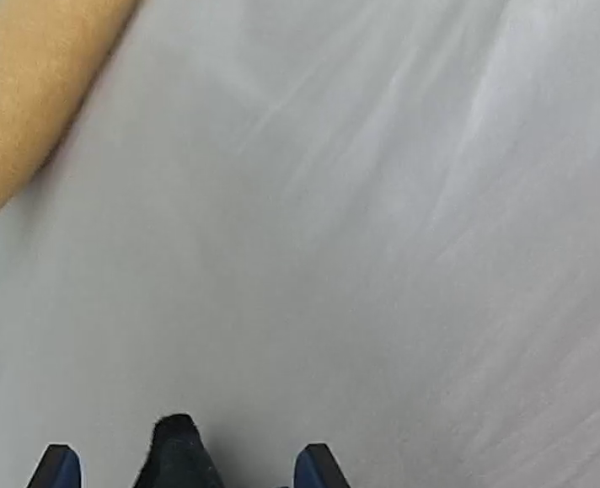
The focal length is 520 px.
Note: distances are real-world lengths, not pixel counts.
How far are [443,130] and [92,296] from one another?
26.9 cm

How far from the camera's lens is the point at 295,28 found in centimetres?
27.9

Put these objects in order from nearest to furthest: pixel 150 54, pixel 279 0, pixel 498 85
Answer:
1. pixel 498 85
2. pixel 279 0
3. pixel 150 54

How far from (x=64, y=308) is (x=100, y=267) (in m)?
0.06

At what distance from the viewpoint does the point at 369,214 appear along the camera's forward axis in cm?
19.5

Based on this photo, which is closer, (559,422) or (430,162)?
(559,422)

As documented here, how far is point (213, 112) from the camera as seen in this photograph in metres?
0.31

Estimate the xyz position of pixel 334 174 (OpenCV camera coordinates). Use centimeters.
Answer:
(1.5, -2.9, 21.6)

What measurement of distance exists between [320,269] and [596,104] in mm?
122

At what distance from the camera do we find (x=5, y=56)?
0.49m

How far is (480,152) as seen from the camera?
0.17m

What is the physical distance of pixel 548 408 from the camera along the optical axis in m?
0.12

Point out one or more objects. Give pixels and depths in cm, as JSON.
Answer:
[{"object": "yellow pillow", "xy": [56, 49], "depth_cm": 48.5}]

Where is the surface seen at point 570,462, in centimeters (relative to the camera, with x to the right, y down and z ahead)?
(7.4, 5.2, 11.3)

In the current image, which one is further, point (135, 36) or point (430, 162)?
point (135, 36)

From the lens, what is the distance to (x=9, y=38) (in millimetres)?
502

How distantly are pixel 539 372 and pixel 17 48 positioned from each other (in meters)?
0.58

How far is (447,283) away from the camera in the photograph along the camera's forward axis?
0.529 ft
